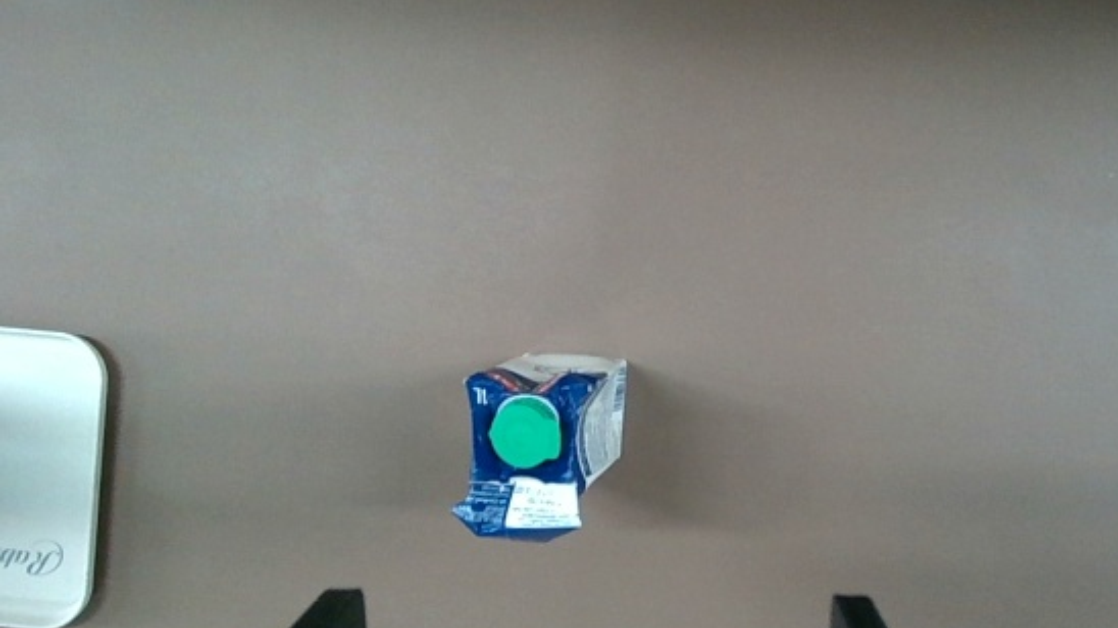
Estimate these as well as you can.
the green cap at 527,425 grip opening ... 3 cm
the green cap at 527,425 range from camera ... 37 cm
